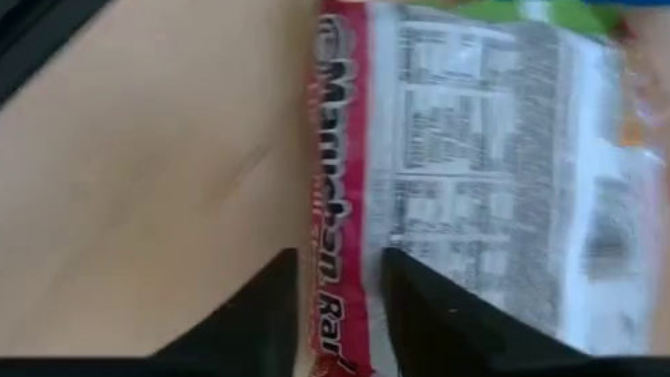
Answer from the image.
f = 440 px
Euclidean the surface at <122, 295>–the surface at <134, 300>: 0.004 metres
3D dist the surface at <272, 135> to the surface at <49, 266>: 0.070 metres
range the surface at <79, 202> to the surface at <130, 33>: 0.046 metres
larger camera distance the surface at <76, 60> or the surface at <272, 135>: The surface at <272, 135>
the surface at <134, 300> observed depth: 0.118 metres
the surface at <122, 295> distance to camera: 0.117 metres
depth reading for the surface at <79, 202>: 0.110 metres
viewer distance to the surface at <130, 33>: 0.110 metres
